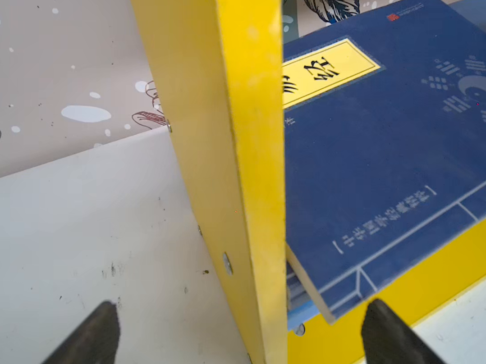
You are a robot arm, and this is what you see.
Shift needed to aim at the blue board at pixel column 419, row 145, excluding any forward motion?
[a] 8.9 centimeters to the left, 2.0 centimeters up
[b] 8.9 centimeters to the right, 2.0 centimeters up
[b] 8.9 centimeters to the right, 2.0 centimeters up
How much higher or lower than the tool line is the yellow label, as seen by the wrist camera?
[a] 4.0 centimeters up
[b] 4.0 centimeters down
[a] 4.0 centimeters up
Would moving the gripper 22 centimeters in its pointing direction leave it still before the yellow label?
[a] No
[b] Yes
[a] No
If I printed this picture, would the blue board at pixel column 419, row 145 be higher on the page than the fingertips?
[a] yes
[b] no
[a] yes
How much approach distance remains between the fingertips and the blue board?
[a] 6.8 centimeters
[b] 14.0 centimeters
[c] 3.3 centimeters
[a] 6.8 centimeters
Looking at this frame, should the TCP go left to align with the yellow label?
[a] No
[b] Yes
[a] No
